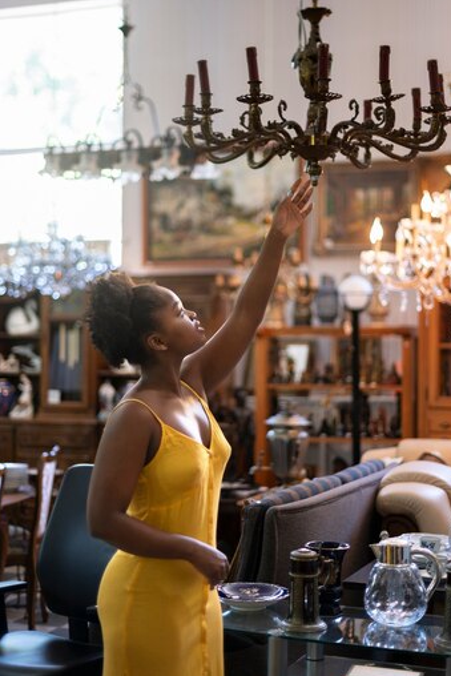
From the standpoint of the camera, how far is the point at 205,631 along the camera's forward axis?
262cm

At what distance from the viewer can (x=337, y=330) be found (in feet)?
30.0

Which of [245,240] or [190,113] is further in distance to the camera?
[245,240]

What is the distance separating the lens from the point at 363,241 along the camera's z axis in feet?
32.1

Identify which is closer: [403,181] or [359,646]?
[359,646]

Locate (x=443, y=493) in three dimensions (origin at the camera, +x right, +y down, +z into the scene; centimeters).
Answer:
(108, 76, 553)

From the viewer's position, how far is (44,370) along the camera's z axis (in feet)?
34.2

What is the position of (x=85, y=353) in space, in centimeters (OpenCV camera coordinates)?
(-128, 14, 1029)

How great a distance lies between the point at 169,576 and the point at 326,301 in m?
7.02

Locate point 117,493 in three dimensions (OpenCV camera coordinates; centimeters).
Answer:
(-24, 34, 247)

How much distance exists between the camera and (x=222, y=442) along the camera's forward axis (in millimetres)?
2763

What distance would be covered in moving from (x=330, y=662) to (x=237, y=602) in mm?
315

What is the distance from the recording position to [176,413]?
2652mm

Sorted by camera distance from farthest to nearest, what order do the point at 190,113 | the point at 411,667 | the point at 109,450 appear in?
the point at 190,113 > the point at 411,667 > the point at 109,450

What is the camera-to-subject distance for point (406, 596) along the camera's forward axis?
9.99 ft

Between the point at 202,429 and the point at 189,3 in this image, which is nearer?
the point at 202,429

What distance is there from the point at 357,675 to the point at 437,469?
3.12m

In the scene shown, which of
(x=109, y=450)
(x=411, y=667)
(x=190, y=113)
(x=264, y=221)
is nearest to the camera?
(x=109, y=450)

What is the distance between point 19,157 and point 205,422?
911 cm

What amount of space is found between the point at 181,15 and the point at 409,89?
246 centimetres

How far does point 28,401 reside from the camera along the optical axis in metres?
10.5

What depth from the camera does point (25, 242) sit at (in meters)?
9.13

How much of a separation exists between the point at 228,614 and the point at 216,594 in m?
0.45
